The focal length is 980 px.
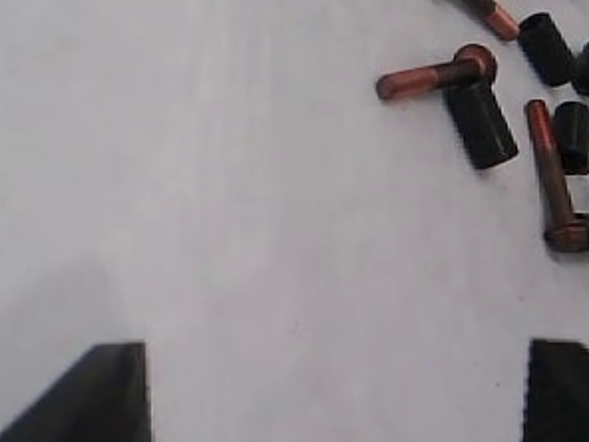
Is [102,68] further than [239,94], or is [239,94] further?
[239,94]

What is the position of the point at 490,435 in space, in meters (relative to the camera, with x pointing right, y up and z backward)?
(0.069, -0.075, -0.352)

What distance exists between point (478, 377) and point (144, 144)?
0.162m

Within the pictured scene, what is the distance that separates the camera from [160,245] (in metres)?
0.257

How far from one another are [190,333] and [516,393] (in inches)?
6.56

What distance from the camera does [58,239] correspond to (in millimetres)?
233

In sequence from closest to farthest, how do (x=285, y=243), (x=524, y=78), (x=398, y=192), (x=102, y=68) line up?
1. (x=102, y=68)
2. (x=285, y=243)
3. (x=398, y=192)
4. (x=524, y=78)

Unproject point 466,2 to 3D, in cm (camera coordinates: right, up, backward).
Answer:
(7.8, 9.9, -43.7)

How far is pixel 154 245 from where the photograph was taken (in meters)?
0.255

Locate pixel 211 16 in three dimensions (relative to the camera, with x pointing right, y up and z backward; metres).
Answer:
(-0.025, 0.063, -0.299)

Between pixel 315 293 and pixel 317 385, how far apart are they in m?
0.028

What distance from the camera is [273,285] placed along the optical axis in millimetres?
285

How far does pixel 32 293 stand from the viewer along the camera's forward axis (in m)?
0.223

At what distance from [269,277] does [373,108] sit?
0.319 feet

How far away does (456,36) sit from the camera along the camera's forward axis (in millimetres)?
426

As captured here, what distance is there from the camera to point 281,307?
286 mm

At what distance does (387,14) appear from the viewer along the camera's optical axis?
38.4cm

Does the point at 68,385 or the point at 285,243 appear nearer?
the point at 68,385

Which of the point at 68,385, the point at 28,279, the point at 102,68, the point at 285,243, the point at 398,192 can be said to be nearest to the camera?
the point at 68,385

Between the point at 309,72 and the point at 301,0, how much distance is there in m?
0.028

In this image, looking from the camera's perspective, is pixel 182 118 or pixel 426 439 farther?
pixel 426 439

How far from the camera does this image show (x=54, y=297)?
228 millimetres

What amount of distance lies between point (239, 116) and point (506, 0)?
23.4 centimetres
